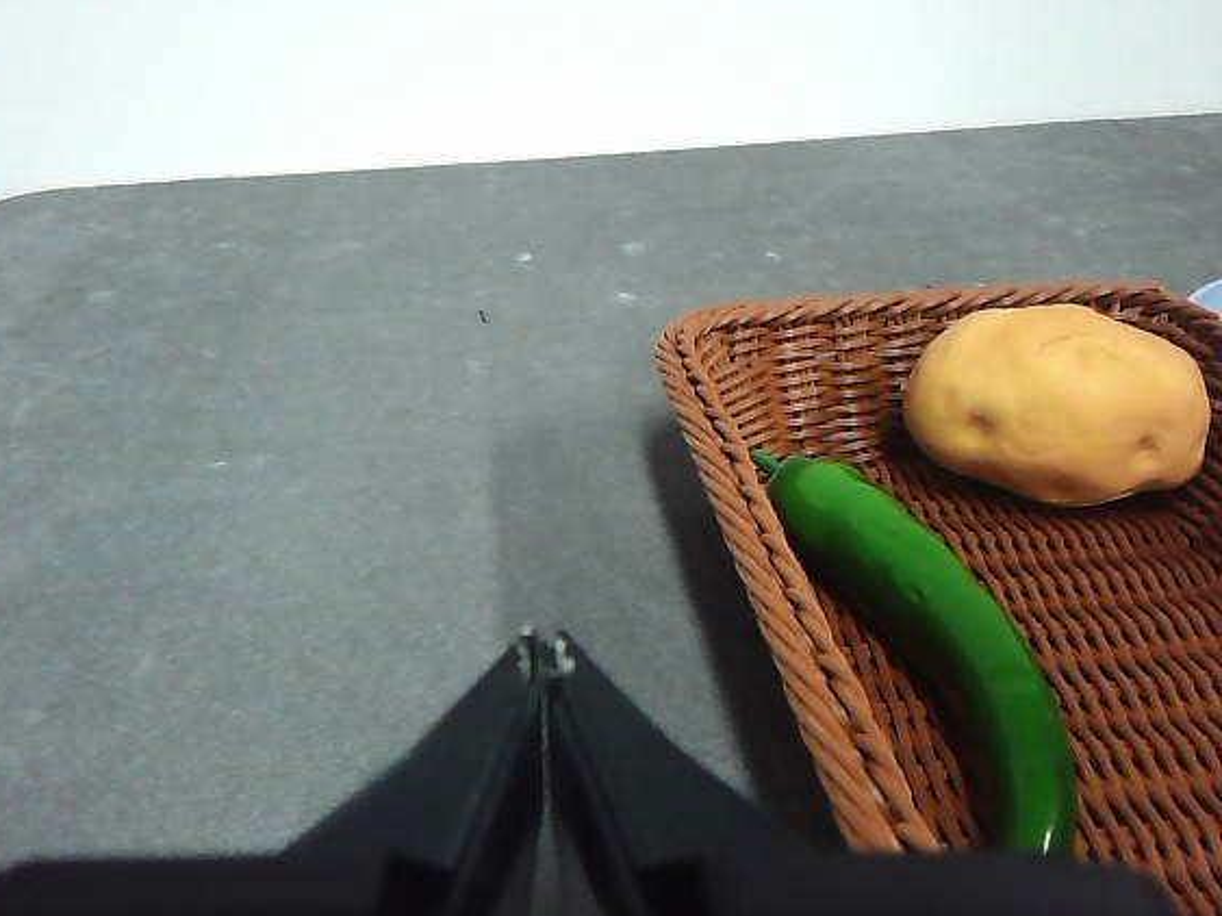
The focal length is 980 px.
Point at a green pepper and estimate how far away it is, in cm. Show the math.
Pixel: (858, 539)
Edge pixels: (817, 460), (1073, 832)
Apparent size = √((1073 - 817)² + (832 - 460)²) = 452 px
Physical size ≈ 12.4 cm
Distance from the camera = focal length × physical size / apparent size = 980 × 12.4 / 452 = 26.9 cm
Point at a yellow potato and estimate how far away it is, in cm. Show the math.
Pixel: (1060, 404)
Edge pixels: (1028, 497), (1094, 310)
Apparent size = √((1094 - 1028)² + (497 - 310)²) = 198 px
Physical size ≈ 6.4 cm
Distance from the camera = focal length × physical size / apparent size = 980 × 6.4 / 198 = 31.7 cm
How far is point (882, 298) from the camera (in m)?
0.363
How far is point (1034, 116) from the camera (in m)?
0.761
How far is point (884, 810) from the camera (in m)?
0.185
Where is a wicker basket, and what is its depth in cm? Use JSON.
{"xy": [1114, 584], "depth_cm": 29.6}
